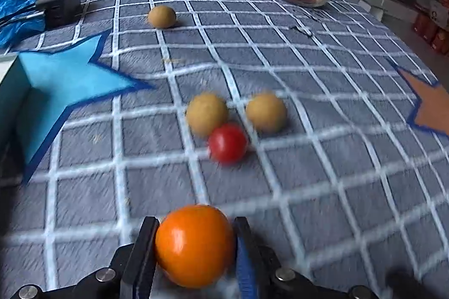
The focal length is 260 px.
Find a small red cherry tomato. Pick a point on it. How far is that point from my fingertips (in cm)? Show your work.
Where the fingertips would meet: at (193, 228), depth ≈ 13.1 cm
Small red cherry tomato: at (227, 143), depth ≈ 14.2 cm
Ahead = object depth − fingertip depth = 14.2 − 13.1 = 1.1 cm
Right of the fingertips ≈ 1.8 cm
Down from the fingertips ≈ -4.4 cm
Distance = √(ahead² + right² + down²) = √(1.1² + 1.8² + (-4.4)²) = 4.9 cm
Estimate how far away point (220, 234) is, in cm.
10.4
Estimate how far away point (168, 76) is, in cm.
19.5
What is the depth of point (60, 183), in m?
0.138
